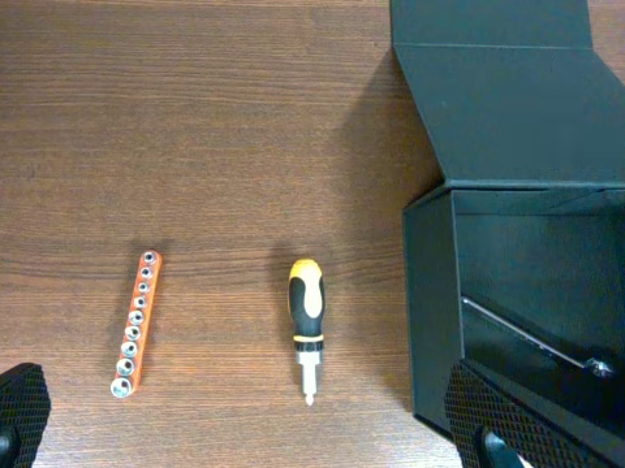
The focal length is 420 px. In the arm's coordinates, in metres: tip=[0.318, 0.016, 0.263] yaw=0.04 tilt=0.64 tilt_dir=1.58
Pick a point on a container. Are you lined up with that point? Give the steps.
Container: at (430, 312)
Where the gripper would land if lowered straight down: (241, 330)
Error right in the image ~ 0.148 m
Error up in the image ~ 0.016 m
Image right, in the arm's axes = (cos(yaw), sin(yaw)) = (cos(0.04), sin(0.04)) = (0.999, 0.040)
Image up, in the arm's axes = (-sin(yaw), cos(yaw)) = (-0.040, 0.999)
Move = error right * image right + error up * image up = 0.148 * (0.999, 0.040) + 0.016 * (-0.040, 0.999) = (0.147, 0.022) m
New position = tip + move = (0.318, 0.016) + (0.147, 0.022) = (0.465, 0.038) m
Length of the move = sqrt(0.147**2 + 0.022**2) = 0.149 m
Lined up (within 0.02 m)? 0.149 >= 0.02, so no
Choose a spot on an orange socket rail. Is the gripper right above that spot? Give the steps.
Orange socket rail: at (138, 323)
Where the gripper would land if lowered straight down: (241, 330)
Error right in the image ~ -0.086 m
Error up in the image ~ 0.006 m
Image right, in the arm's axes = (cos(yaw), sin(yaw)) = (cos(0.04), sin(0.04)) = (0.999, 0.040)
Image up, in the arm's axes = (-sin(yaw), cos(yaw)) = (-0.040, 0.999)
Move = error right * image right + error up * image up = -0.086 * (0.999, 0.040) + 0.006 * (-0.040, 0.999) = (-0.086, 0.003) m
New position = tip + move = (0.318, 0.016) + (-0.086, 0.003) = (0.232, 0.019) m
Length of the move = sqrt((-0.086)**2 + 0.003**2) = 0.086 m
Lined up (within 0.02 m)? 0.086 >= 0.02, so no
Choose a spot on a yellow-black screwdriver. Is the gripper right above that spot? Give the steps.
Yellow-black screwdriver: at (307, 319)
Where the gripper would land if lowered straight down: (241, 330)
Error right in the image ~ 0.052 m
Error up in the image ~ 0.011 m
Image right, in the arm's axes = (cos(yaw), sin(yaw)) = (cos(0.04), sin(0.04)) = (0.999, 0.040)
Image up, in the arm's axes = (-sin(yaw), cos(yaw)) = (-0.040, 0.999)
Move = error right * image right + error up * image up = 0.052 * (0.999, 0.040) + 0.011 * (-0.040, 0.999) = (0.052, 0.013) m
New position = tip + move = (0.318, 0.016) + (0.052, 0.013) = (0.370, 0.029) m
Length of the move = sqrt(0.052**2 + 0.013**2) = 0.054 m
Lined up (within 0.02 m)? 0.054 >= 0.02, so no
